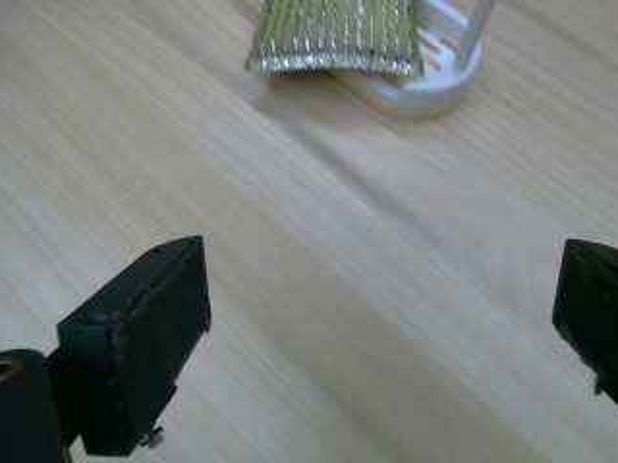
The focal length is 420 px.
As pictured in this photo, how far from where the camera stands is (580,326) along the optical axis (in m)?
0.080

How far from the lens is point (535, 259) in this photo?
0.668 ft

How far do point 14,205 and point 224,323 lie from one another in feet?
0.417

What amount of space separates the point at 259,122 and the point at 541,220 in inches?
6.33

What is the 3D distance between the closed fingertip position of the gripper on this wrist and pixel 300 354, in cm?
10.0

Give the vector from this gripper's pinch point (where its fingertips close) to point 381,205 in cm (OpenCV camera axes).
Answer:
(2.0, -2.0, 10.6)

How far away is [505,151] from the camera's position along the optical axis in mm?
224

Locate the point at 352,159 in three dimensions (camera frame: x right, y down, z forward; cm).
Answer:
(2.4, -3.9, 22.6)

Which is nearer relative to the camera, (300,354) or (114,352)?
(114,352)

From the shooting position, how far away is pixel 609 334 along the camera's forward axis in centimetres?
7.2

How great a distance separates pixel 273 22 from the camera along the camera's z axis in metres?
0.223

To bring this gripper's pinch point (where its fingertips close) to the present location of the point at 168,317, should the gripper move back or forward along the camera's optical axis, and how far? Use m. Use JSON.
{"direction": "back", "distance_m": 0.033}

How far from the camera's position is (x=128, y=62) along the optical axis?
254mm

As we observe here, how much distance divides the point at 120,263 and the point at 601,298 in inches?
7.97

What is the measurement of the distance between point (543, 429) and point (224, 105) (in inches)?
9.00

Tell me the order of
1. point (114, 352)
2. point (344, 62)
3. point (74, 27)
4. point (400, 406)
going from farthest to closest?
1. point (74, 27)
2. point (344, 62)
3. point (400, 406)
4. point (114, 352)

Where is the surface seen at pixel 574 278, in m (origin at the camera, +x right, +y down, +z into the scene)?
(0.054, 0.010, 0.080)

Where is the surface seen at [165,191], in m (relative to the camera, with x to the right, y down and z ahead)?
(-0.074, -0.021, 0.225)

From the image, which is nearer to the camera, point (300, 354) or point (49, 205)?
point (300, 354)

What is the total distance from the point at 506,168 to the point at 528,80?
63 millimetres

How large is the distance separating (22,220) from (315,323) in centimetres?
15.8

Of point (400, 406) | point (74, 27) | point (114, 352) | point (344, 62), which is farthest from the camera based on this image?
point (74, 27)

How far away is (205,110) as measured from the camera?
24.0 centimetres

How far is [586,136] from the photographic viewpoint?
0.225 meters

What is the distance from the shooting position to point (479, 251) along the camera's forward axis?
0.206 meters

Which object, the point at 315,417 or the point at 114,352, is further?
the point at 315,417

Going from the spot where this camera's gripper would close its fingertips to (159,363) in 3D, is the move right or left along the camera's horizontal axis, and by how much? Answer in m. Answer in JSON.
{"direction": "left", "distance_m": 0.044}
